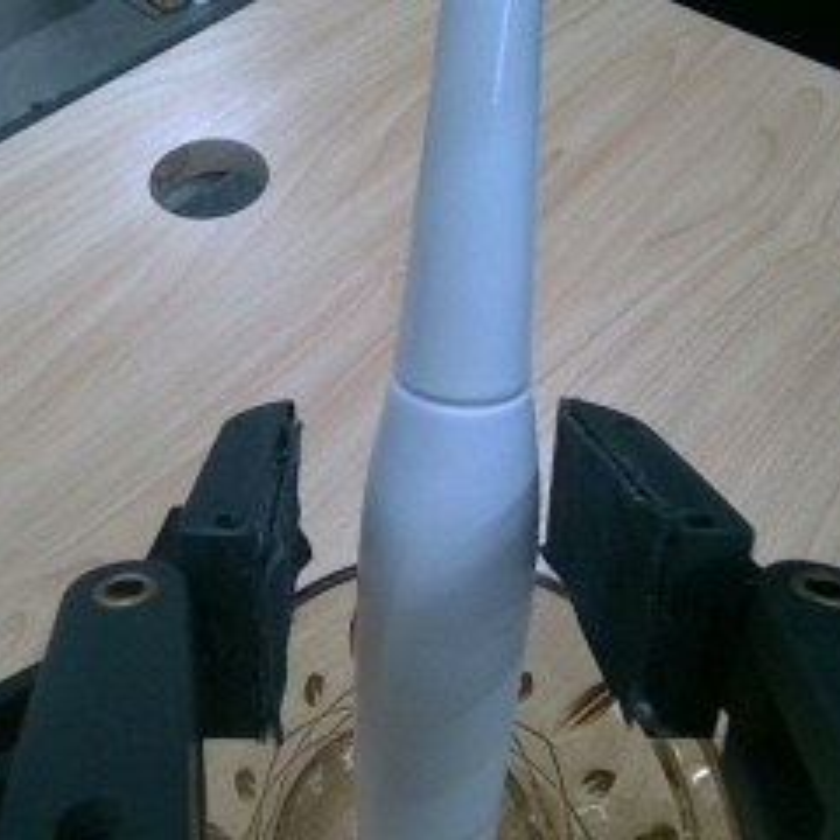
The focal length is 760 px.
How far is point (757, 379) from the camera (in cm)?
25.8
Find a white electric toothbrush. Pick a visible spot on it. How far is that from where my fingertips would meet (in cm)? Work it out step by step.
Where the fingertips would meet: pixel (411, 470), depth ≈ 11.4 cm
White electric toothbrush: pixel (446, 558), depth ≈ 7.4 cm
Ahead = object depth − fingertip depth = 7.4 − 11.4 = -4.0 cm
Right of the fingertips ≈ 0.0 cm
Down from the fingertips ≈ 0.6 cm
Straight-line distance = √(ahead² + right² + down²) = √((-4.0)² + 0.0² + 0.6²) = 4.0 cm
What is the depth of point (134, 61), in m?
1.367
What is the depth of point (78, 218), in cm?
30.3
